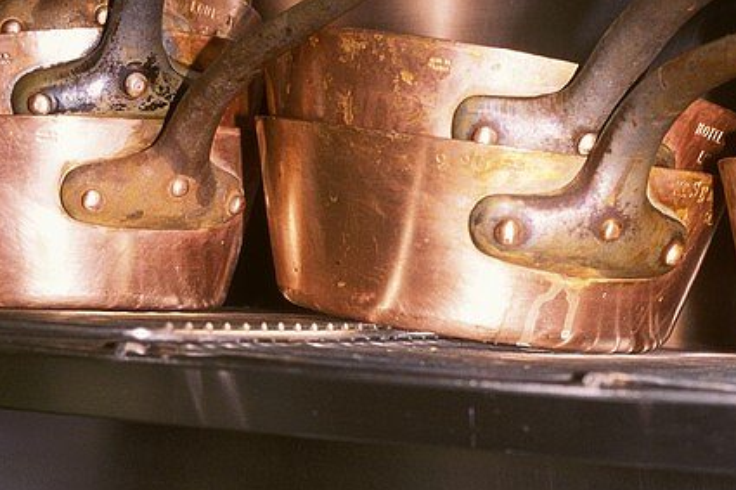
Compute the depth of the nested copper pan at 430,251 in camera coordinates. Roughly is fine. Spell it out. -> one hundred fifteen centimetres
